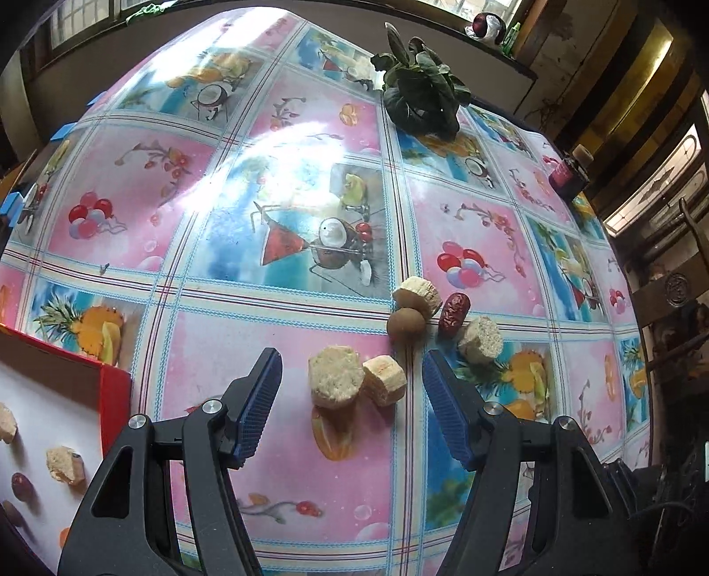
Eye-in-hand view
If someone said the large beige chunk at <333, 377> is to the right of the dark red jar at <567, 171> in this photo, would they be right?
No
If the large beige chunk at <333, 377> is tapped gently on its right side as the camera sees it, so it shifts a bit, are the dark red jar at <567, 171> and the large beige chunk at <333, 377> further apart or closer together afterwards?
Further apart
